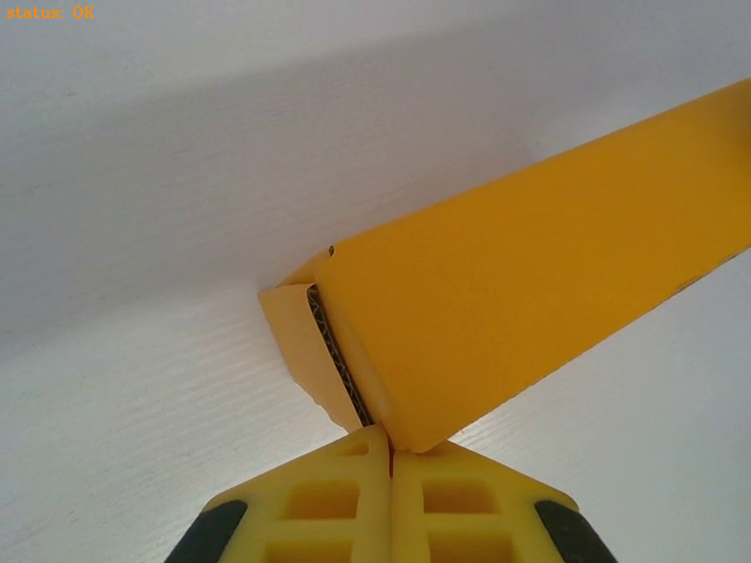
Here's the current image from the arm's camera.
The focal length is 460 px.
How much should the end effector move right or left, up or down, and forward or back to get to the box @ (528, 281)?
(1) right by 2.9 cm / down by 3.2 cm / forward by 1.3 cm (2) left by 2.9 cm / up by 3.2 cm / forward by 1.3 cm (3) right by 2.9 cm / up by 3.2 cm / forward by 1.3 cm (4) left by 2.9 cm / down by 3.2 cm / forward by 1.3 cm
(3) right by 2.9 cm / up by 3.2 cm / forward by 1.3 cm
